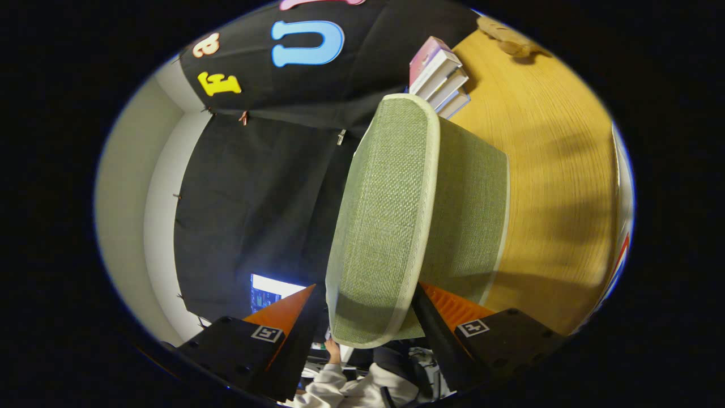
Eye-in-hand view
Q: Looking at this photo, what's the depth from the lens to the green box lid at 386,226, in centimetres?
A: Around 11.3 cm
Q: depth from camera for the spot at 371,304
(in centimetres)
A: Around 11.1 cm
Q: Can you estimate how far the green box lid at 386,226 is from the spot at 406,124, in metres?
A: Around 0.082 m
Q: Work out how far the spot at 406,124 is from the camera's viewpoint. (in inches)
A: Around 4.5 in
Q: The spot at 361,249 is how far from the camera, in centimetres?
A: Around 11.5 cm
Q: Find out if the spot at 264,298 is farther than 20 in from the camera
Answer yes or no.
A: Yes
